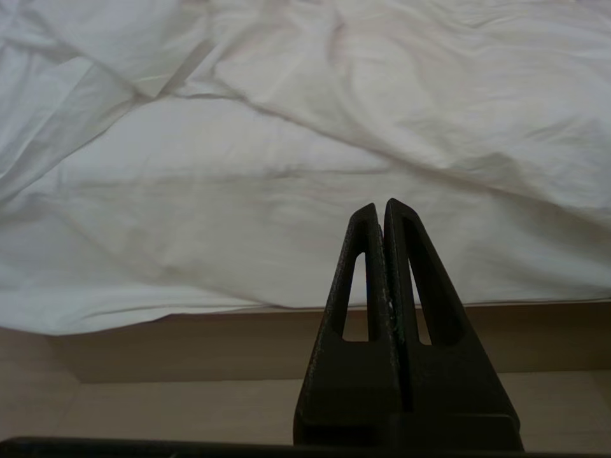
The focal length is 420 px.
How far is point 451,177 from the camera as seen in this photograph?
1.594 feet

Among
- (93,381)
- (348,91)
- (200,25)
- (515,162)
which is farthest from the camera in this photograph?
(93,381)

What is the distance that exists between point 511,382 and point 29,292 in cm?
85.9

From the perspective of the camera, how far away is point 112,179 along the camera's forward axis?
0.535 m

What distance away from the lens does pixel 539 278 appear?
53.3 centimetres

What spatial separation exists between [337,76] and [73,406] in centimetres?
83.3

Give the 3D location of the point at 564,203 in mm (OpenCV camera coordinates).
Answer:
(288, -29, 437)

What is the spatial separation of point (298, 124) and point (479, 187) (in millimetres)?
235

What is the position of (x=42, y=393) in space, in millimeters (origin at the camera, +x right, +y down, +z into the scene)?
(-543, 343, 908)

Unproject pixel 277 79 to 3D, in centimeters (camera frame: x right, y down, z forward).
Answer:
(-3.4, -18.7, 52.8)

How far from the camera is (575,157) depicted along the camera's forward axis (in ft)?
1.393

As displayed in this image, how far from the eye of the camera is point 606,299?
54.3 centimetres

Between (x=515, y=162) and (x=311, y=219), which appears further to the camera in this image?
(x=311, y=219)

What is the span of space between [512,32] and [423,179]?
26.5 cm

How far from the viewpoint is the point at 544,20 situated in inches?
21.94

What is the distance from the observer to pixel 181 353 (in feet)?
2.652

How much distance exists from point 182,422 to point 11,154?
55.8 cm

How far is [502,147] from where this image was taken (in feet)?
1.421

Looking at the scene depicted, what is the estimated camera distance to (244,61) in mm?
559

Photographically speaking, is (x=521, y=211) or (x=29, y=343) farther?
(x=29, y=343)

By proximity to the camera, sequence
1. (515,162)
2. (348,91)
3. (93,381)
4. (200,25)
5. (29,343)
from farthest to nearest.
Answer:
1. (29,343)
2. (93,381)
3. (200,25)
4. (348,91)
5. (515,162)

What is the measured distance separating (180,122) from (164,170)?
70mm
